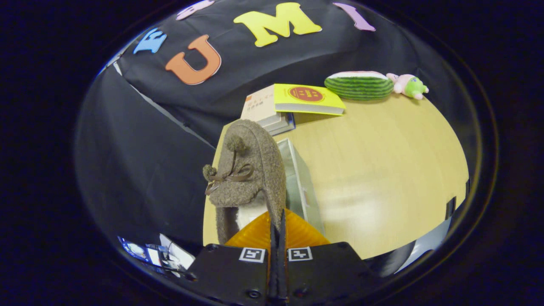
[request] Length of the straight line joining the spot at pixel (299, 144) and the watermelon plush at (359, 85)?
(A) 88.7cm
(B) 56.9cm
(C) 36.5cm
[reply] (C) 36.5cm
[request] distance camera the spot at pixel (297, 144)
(A) 12.2cm
(B) 6.1cm
(C) 48.7cm
(D) 24.4cm
[reply] (C) 48.7cm
[request] Find the real distance, not the image one, between the wooden table at (382, 170) and the spot at pixel (370, 73).
(A) 43.5cm
(B) 84.5cm
[reply] (A) 43.5cm
[request] hey which is further back, the wooden table at (382, 170) or the watermelon plush at (359, 85)
(A) the watermelon plush
(B) the wooden table
[reply] (A) the watermelon plush
[request] In this image, which is closer: the spot at pixel (325, 149) or the spot at pixel (215, 161)?
(A) the spot at pixel (215, 161)
(B) the spot at pixel (325, 149)
[reply] (B) the spot at pixel (325, 149)
[request] What depth does the camera see the spot at pixel (370, 73) at?
(A) 70.3cm
(B) 34.3cm
[reply] (B) 34.3cm
